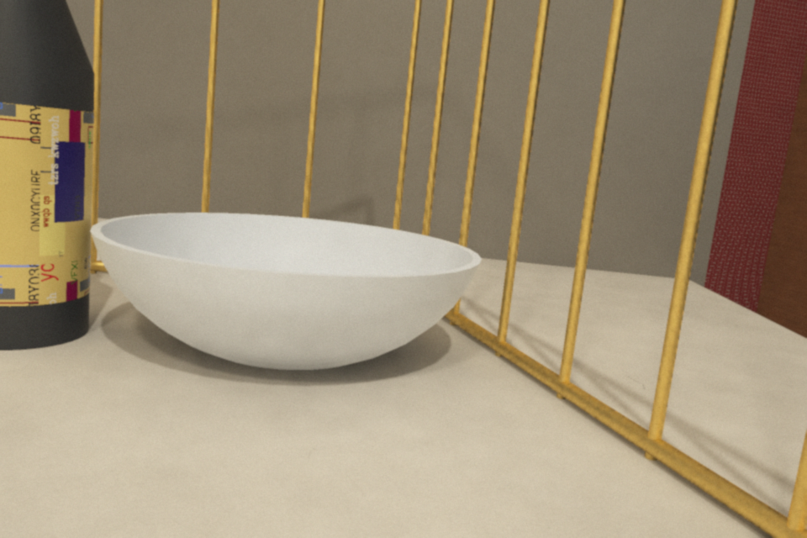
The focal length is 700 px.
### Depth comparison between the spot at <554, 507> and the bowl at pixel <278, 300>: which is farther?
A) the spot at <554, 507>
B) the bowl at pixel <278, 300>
B)

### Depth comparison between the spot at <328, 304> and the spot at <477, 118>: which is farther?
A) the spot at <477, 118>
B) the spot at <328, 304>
A)

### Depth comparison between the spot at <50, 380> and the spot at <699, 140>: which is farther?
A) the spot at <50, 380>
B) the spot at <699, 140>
A)

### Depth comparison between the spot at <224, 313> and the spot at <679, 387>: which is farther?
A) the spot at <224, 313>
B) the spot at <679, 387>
B)

